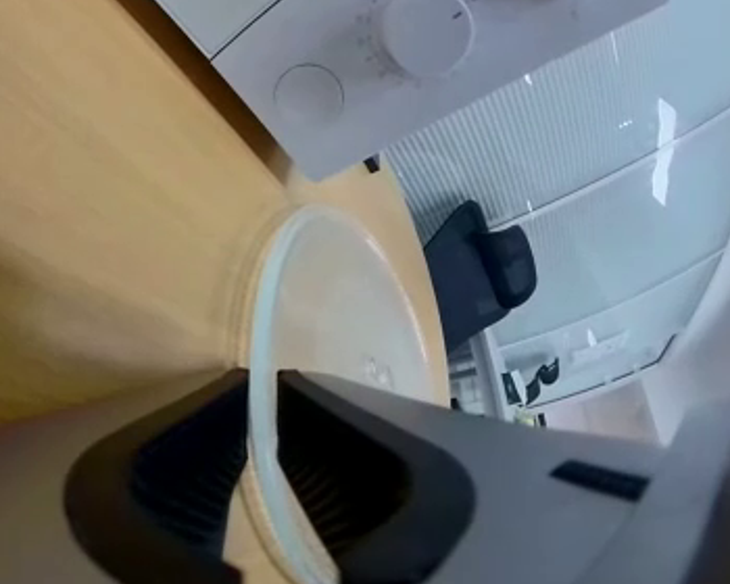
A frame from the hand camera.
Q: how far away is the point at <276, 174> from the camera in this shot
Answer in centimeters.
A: 18 cm
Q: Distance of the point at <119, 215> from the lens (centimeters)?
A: 8 cm
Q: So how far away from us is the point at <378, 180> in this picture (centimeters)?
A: 47 cm
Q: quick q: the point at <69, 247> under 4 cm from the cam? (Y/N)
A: N
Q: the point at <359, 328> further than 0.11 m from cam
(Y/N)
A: Y
